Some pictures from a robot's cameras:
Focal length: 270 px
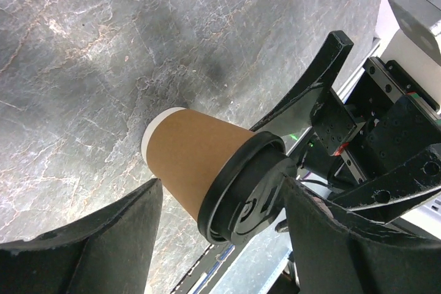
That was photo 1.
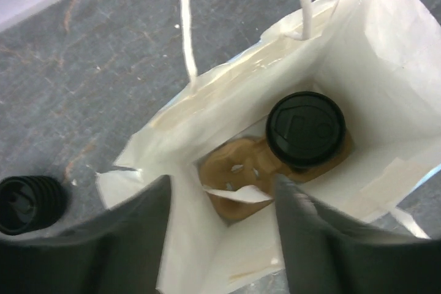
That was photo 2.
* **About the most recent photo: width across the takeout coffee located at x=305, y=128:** 0.087 meters
